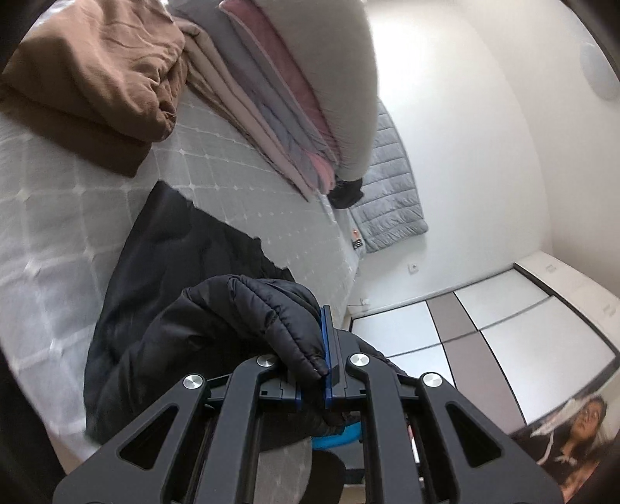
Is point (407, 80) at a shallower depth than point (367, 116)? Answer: Nope
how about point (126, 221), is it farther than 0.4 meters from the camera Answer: Nope
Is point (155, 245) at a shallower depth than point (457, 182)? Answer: Yep
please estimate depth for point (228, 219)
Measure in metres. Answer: 0.458
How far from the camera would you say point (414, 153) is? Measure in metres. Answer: 1.909
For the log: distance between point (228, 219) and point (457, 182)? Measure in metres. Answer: 2.203
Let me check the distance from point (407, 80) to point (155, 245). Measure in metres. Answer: 2.481
